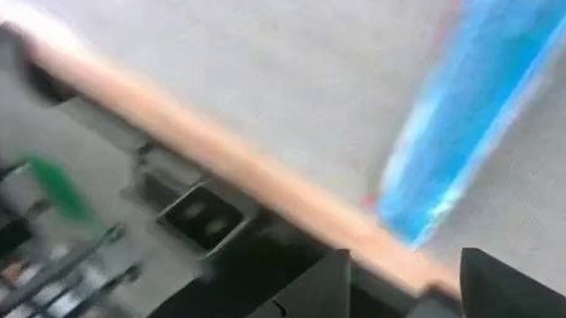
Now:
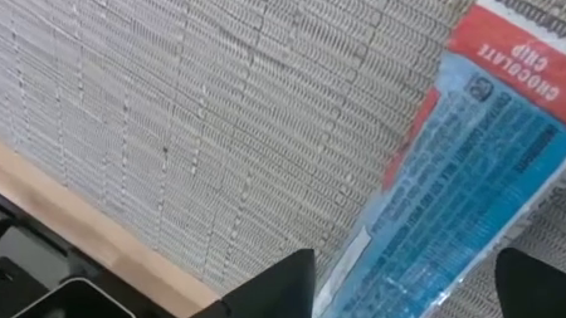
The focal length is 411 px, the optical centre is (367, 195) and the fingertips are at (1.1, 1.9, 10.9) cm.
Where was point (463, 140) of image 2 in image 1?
[487, 13]
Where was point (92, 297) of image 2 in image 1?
[214, 198]
